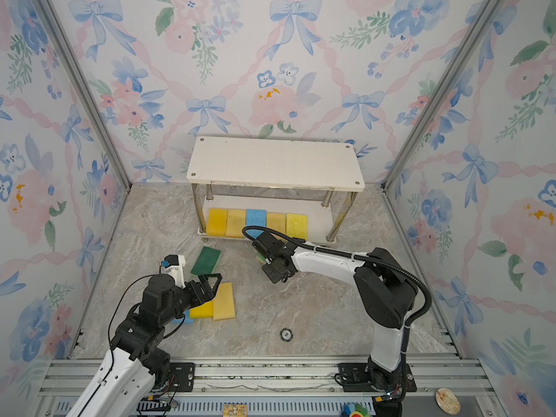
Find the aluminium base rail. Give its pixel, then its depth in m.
(270, 386), 0.744 m
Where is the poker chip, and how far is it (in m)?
(285, 335), 0.830 m
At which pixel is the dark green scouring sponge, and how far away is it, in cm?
(208, 257), 98.0 cm
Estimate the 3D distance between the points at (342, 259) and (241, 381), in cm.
47.2
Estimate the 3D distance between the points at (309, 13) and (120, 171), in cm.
91.6
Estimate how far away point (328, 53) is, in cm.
84.9
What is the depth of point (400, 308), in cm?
49.8
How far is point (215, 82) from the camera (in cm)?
91.9
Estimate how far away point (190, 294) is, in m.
0.682
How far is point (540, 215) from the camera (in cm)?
61.6
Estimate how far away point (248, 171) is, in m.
0.780
